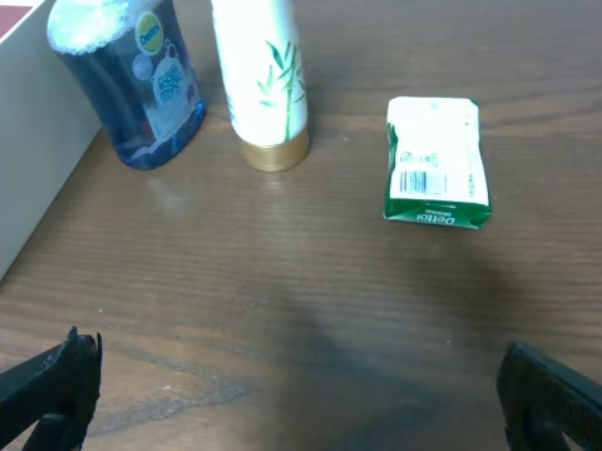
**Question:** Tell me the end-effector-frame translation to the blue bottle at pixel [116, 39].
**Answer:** Left 3.8 inches, up 2.8 inches and forward 6.5 inches

